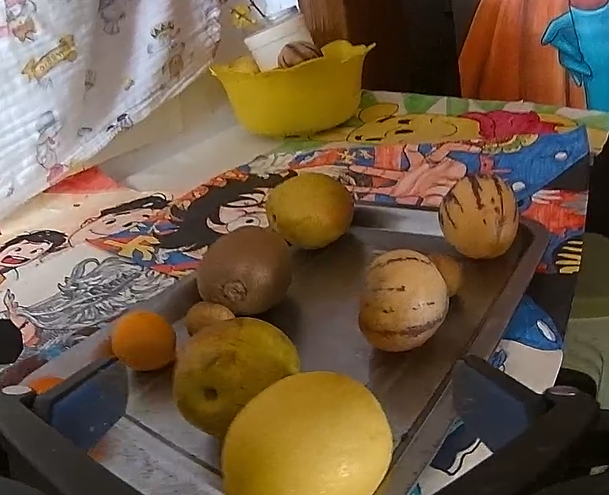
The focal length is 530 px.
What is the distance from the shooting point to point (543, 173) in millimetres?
399

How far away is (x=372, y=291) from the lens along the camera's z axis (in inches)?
9.65

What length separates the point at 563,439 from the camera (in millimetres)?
72

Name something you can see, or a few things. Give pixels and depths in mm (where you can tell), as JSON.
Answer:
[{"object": "large kiwi", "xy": [245, 271], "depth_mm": 291}, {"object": "metal tray", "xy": [489, 304]}, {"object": "large yellow fruit", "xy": [307, 448], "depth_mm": 157}, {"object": "yellow bowl", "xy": [295, 94], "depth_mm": 605}]

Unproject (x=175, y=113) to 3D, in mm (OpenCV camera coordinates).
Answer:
(-169, -175, 669)

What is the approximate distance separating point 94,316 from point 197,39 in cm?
45.0

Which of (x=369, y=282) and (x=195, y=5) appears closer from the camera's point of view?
(x=369, y=282)

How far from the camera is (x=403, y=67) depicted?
3.032ft

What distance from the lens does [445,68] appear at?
91.3 centimetres

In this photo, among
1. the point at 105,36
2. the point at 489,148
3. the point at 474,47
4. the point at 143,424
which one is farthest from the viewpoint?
the point at 474,47

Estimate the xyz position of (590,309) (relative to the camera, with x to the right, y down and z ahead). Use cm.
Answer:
(41.6, 9.1, 69.3)

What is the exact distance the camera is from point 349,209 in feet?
1.22

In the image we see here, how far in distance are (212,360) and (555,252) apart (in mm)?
231

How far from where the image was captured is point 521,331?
0.25m

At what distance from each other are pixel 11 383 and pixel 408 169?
14.56 inches

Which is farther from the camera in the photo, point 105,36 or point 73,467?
point 105,36

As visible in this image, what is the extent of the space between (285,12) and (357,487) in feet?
1.96

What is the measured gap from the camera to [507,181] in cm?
41.2
